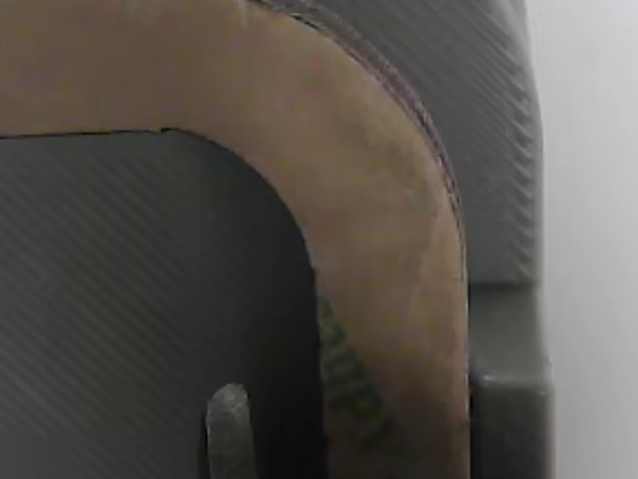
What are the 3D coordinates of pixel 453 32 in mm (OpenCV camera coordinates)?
(11, -18, 130)

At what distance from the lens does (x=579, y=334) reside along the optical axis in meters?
0.19

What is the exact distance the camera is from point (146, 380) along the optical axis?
0.14m

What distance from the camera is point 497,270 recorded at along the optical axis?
13.5 cm

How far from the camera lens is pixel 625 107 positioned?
0.18 m

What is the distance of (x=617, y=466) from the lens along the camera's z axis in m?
0.20

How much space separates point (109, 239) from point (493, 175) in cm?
3.5

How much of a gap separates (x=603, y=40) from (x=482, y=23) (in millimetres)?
55

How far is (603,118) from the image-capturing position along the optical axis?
0.18 meters

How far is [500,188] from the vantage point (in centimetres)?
13.4

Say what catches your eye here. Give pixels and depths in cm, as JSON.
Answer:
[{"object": "light grey rounded-rectangular holder plate", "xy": [504, 62], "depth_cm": 13.2}]

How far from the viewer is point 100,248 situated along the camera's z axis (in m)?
0.14

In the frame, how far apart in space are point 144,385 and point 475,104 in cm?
4.1

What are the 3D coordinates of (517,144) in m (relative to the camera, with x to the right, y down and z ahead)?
(0.017, -0.008, 0.133)
